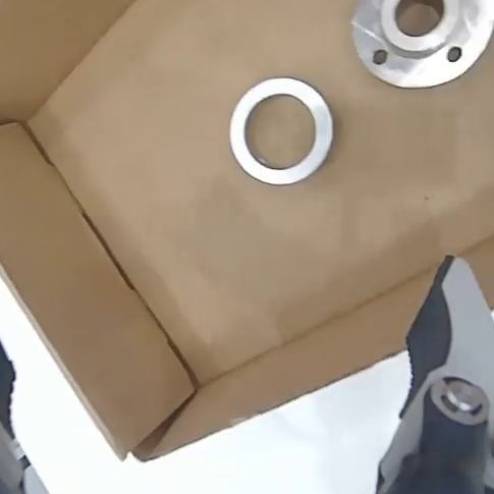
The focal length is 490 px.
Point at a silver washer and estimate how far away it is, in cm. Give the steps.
Pixel: (273, 88)
Edge pixels: (281, 77), (281, 184)
Apparent size = 184 - 77 = 107 px
Actual size: about 5.0 cm
Depth = focal length * actual size / apparent size = 490 * 5.0 / 107 = 22.9 cm
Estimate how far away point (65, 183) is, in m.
0.31
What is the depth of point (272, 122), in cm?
24.6
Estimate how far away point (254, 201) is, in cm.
26.0
